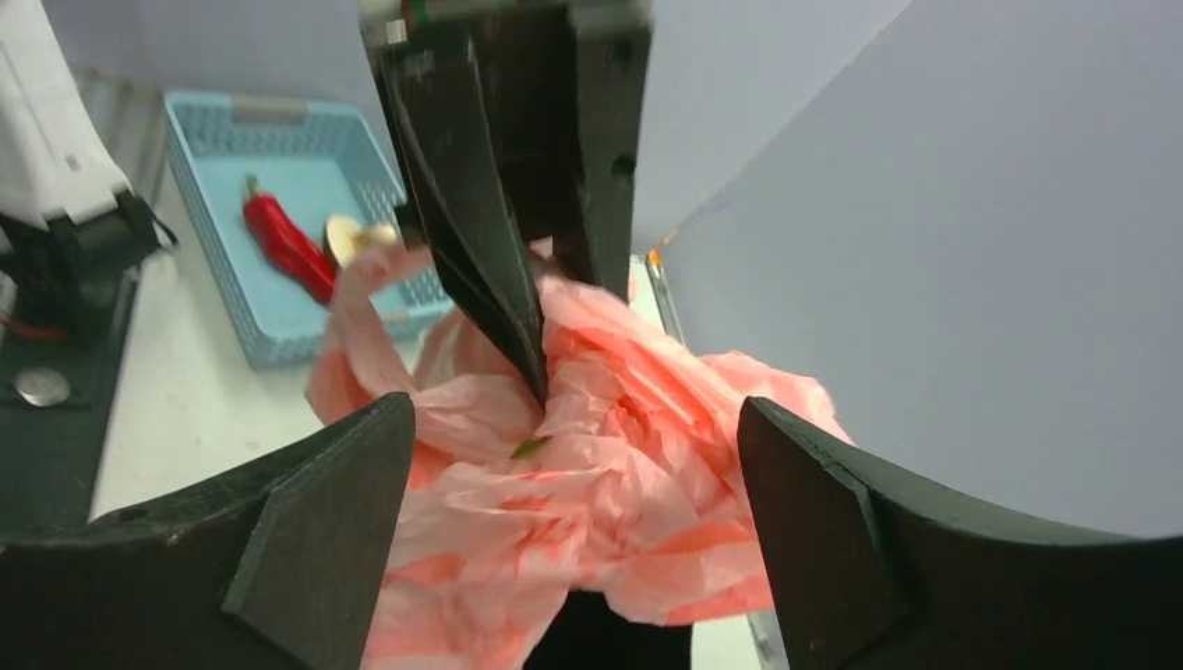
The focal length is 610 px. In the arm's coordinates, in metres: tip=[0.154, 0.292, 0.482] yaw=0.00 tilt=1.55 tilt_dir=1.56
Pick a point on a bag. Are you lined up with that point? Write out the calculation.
Bag: at (628, 461)
Spot straight below the gripper: (505, 464)
Error right in the image ≈ 0.010 m
Error up in the image ≈ -0.015 m
Image right, in the arm's axes = (cos(yaw), sin(yaw)) = (cos(0.00), sin(0.00)) = (1.000, 0.000)
Image up, in the arm's axes = (-sin(yaw), cos(yaw)) = (0.000, 1.000)
Move = error right × image right + error up × image up = 0.010 × (1.000, 0.000) + (-0.015) × (0.000, 1.000) = (0.010, -0.015) m
New position = tip + move = (0.154, 0.292) + (0.010, -0.015) = (0.164, 0.277) m
Length of the move = √(0.010² + (-0.015)²) = 0.018 m
Lined up (within 0.02 m)? 0.018 < 0.02, so yes
